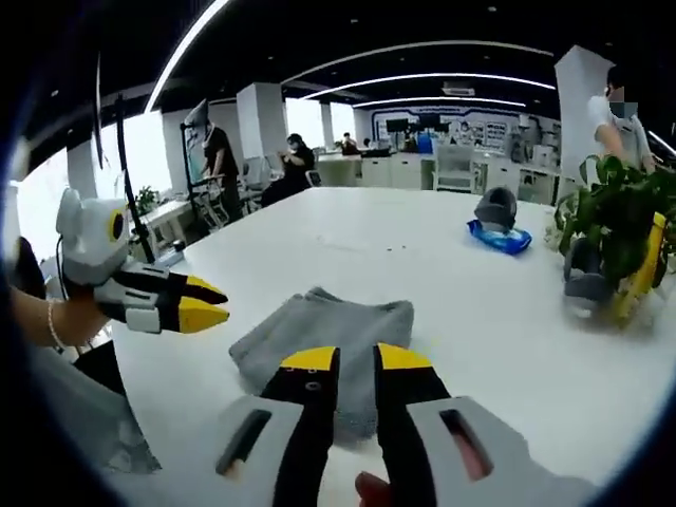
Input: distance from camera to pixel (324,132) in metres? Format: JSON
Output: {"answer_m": 6.10}
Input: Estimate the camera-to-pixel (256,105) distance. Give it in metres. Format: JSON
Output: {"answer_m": 3.64}
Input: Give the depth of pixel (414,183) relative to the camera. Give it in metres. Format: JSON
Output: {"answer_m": 2.57}
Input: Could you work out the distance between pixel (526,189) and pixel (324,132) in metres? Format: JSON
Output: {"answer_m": 5.57}
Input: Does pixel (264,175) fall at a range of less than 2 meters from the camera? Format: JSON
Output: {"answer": false}
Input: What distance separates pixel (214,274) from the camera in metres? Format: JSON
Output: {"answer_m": 0.48}
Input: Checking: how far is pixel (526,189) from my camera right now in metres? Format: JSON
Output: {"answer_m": 2.58}
